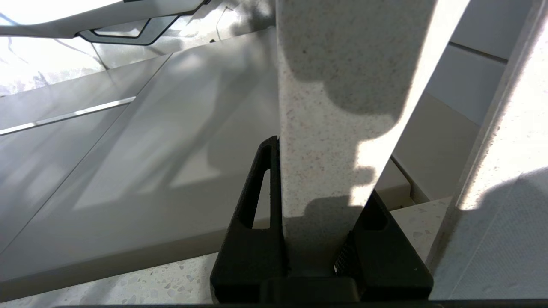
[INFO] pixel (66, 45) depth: 74 cm
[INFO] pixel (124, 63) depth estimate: 76 cm
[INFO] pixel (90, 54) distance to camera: 74 cm
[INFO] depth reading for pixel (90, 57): 75 cm
